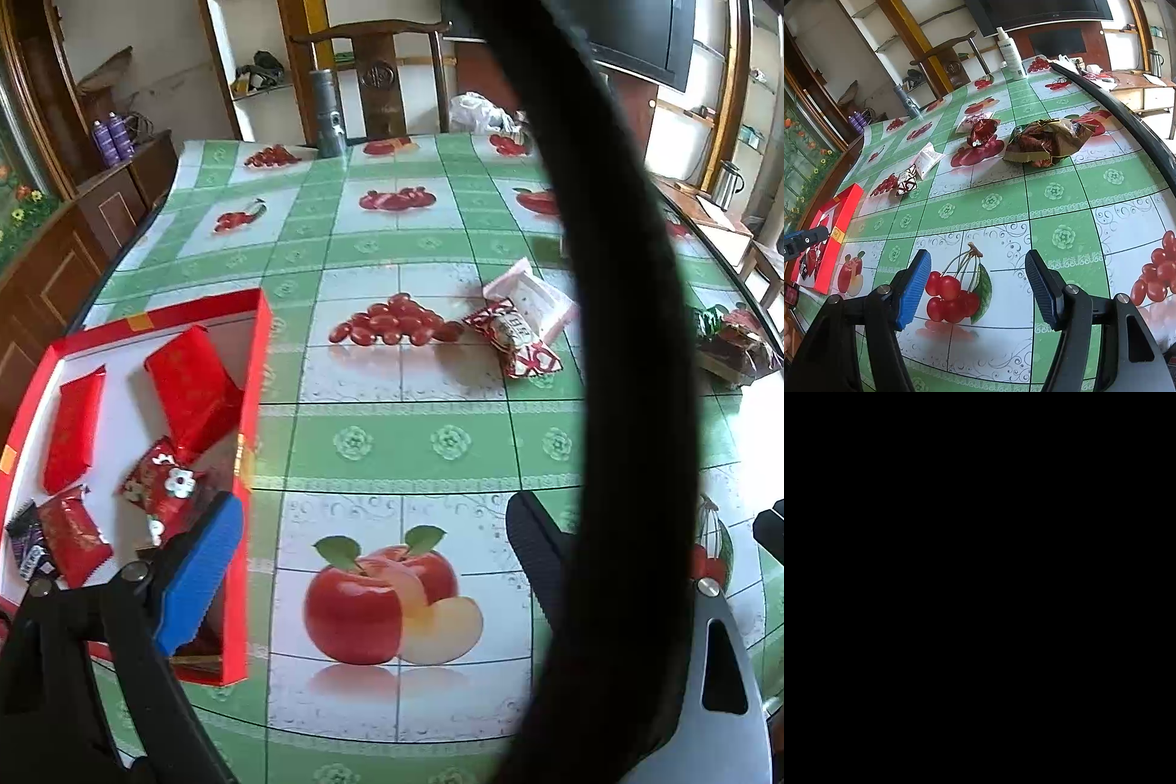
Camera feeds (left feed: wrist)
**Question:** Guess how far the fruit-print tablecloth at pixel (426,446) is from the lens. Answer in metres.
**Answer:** 0.217

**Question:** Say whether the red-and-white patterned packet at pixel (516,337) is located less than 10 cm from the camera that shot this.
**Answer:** no

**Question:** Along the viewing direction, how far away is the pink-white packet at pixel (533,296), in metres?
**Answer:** 0.261

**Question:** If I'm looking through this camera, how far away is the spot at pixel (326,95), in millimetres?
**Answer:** 416

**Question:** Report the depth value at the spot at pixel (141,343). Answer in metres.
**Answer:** 0.274

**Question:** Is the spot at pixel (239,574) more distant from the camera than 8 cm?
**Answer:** yes

